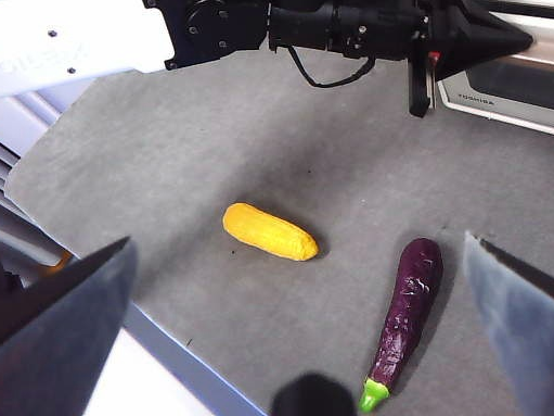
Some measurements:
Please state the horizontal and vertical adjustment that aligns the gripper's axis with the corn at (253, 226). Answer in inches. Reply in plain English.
It's 2.4 in to the left and 8.4 in down.
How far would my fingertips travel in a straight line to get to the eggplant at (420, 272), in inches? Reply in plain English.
About 14.3 in straight-line.
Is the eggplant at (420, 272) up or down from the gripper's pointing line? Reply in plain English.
It's down.
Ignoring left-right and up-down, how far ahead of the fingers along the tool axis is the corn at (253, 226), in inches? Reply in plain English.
15.2 in ahead.
